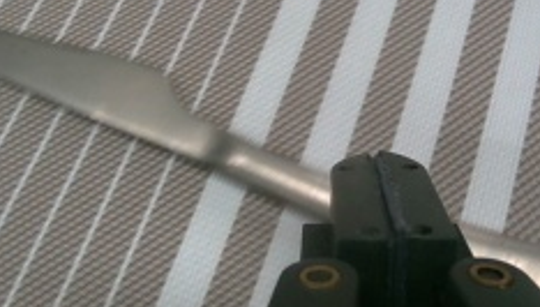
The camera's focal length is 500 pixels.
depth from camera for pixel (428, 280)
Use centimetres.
7.3 cm
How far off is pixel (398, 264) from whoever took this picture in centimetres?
7.4 cm
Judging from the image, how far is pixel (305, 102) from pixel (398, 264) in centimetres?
7.6 cm
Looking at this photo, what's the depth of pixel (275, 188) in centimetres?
13.3 cm
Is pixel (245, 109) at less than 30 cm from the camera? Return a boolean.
True
